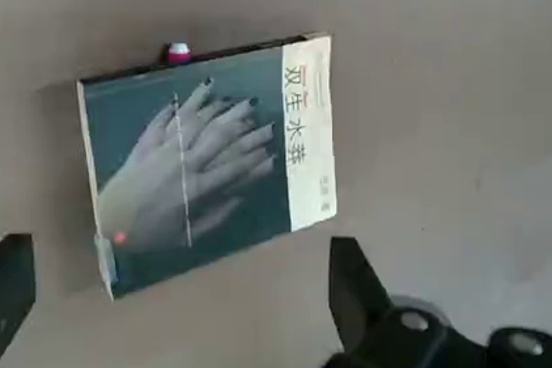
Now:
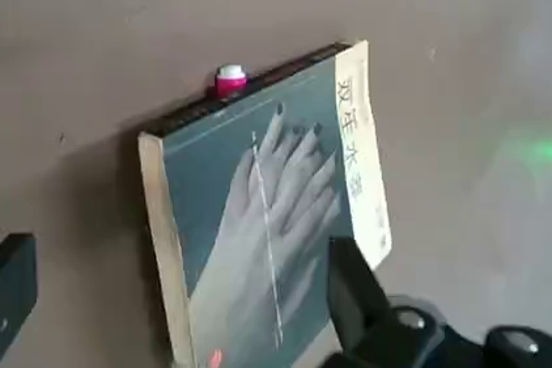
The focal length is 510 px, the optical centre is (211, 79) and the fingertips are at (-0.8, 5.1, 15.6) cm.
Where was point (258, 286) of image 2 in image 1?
[168, 201]
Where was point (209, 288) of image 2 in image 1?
[117, 192]
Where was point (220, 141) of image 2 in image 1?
[139, 95]
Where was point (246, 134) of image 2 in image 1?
[168, 94]
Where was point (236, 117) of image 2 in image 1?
[158, 80]
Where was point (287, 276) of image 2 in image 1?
[201, 203]
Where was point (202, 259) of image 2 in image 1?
[111, 171]
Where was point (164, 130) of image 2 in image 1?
[90, 82]
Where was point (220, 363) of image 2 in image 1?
[124, 240]
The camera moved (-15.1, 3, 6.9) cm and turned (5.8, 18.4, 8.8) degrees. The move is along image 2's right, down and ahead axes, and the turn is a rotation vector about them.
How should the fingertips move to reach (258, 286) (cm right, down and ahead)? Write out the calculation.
In image 1: (168, 201)
Lens distortion: small
Corrected for the turn = (168, 201) rotated by (-5.8, -18.4, -8.8) degrees = (15, 289)
Shift in x = 15 − 258 = -243 px
Pixels from centre = 15 − 211 = -196 px
Depth = (focal length × move right − pixels from centre × move ahead) ÷ shift = (510 × (-15.1) − (-196) × 6.9) ÷ (-243) = (-7701 − (-1352.4)) ÷ (-243) = -6348.6 ÷ (-243) = 26.1 cm
Right of the camera = (x − centre x) × depth ÷ focal length = (258 − 211) × 26.1 ÷ 510 = 2.4 cm
Down from the camera = (y − centre y) × depth ÷ focal length = (286 − 79) × 26.1 ÷ 510 = 10.6 cm
From the fingertips = (right, down, depth) − fingertips = (2.4, 10.6, 26.1) − (-0.8, 5.1, 15.6) = (3.2, 5.5, 10.5) cm
Between the fingers? no
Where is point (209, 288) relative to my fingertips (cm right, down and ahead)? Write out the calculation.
In image 1: (117, 192)
Lens distortion: small
Corrected for the turn = (117, 192) rotated by (-5.8, -18.4, -8.8) degrees = (-49, 294)
Shift in x = -49 − 209 = -258 px
Pixels from centre = -49 − 211 = -260 px
Depth = (focal length × move right − pixels from centre × move ahead) ÷ shift = (510 × (-15.1) − (-260) × 6.9) ÷ (-258) = (-7701 − (-1794)) ÷ (-258) = -5907 ÷ (-258) = 22.9 cm
Right of the camera = (x − centre x) × depth ÷ focal length = (209 − 211) × 22.9 ÷ 510 = -0.1 cm
Down from the camera = (y − centre y) × depth ÷ focal length = (288 − 79) × 22.9 ÷ 510 = 9.4 cm
From the fingertips = (right, down, depth) − fingertips = (-0.1, 9.4, 22.9) − (-0.8, 5.1, 15.6) = (0.7, 4.3, 7.3) cm
Between the fingers? no
